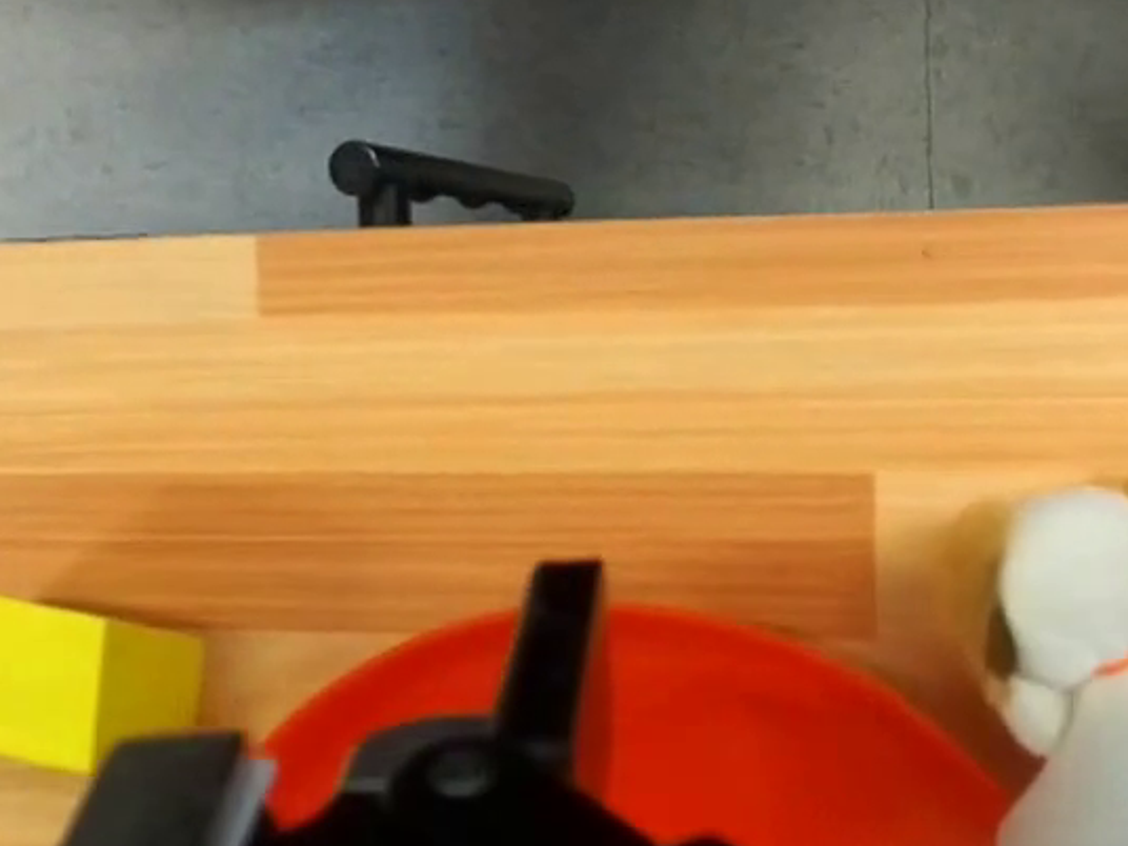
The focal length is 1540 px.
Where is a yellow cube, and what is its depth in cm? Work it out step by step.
Pixel: (36, 685)
Edges: (26, 759), (56, 609)
Span in pixels = sqrt((56 - 26)**2 + (759 - 609)**2) = 153 px
Real span ~ 2.7 cm
Depth = focal length * real span / span in pixels = 1540 * 2.7 / 153 = 27.2 cm
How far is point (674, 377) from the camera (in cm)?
28.4
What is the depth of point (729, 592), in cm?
28.7
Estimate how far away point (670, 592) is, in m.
0.29
